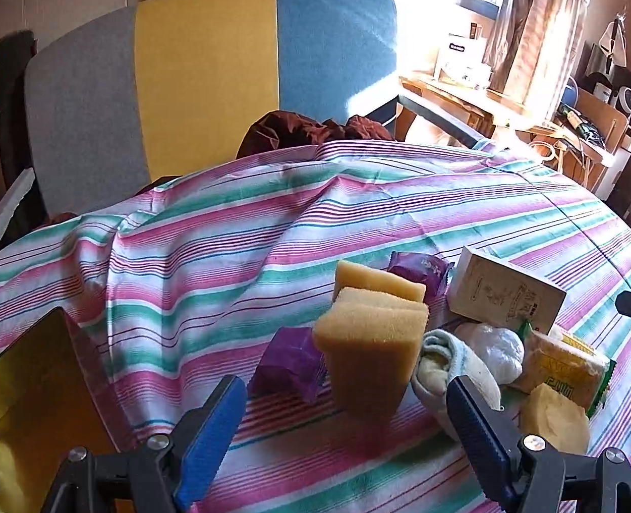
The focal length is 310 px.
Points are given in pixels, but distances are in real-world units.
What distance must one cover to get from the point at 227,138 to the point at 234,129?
0.099 feet

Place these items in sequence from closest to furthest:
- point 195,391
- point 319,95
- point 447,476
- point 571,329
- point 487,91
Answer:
point 447,476 → point 195,391 → point 571,329 → point 319,95 → point 487,91

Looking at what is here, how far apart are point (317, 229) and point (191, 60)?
0.663 meters

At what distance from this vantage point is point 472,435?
0.245ft

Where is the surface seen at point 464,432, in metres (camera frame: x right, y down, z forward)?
(0.048, 0.056, 0.080)

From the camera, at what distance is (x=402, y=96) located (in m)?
0.858

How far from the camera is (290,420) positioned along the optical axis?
0.606 ft

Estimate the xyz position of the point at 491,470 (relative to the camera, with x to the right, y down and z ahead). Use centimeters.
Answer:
(4.7, 5.7, 5.9)

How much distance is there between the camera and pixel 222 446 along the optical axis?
0.266 ft

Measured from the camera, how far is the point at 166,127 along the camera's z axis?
2.323ft

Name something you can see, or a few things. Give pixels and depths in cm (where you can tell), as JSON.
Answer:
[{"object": "yellow container", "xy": [20, 395]}, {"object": "cream box", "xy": [504, 294], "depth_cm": 21.4}, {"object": "rolled cloth", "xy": [444, 370], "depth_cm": 15.6}, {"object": "white bag", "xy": [496, 349], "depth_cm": 19.2}, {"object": "striped tablecloth", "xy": [297, 223], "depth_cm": 31.1}]

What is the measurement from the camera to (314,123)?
1.923 ft

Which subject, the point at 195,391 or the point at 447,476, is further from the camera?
the point at 195,391

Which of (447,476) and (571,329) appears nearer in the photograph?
(447,476)

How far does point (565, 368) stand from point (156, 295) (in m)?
0.367

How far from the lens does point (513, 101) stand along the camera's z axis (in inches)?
45.18

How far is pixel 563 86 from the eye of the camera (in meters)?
1.058

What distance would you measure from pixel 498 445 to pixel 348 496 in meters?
0.132
